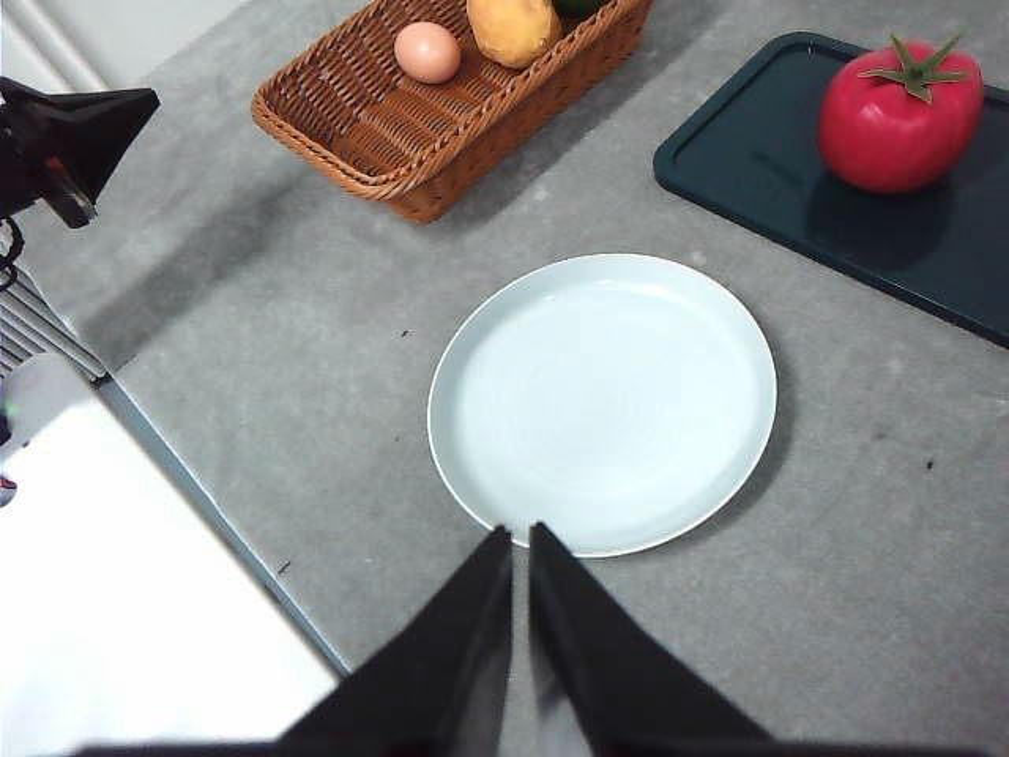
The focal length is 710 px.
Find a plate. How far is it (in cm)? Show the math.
Location: (603, 402)
Endpoints: (443, 352), (764, 452)
Apparent size = √((764 - 443)² + (452 - 352)²) = 336 px
Physical size ≈ 18.5 cm
Depth = focal length × physical size / apparent size = 710 × 18.5 / 336 = 39.1 cm
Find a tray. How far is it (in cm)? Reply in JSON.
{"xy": [757, 158], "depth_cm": 45.3}
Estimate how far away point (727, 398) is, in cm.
37.1
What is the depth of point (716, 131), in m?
0.474
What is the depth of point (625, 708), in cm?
7.0
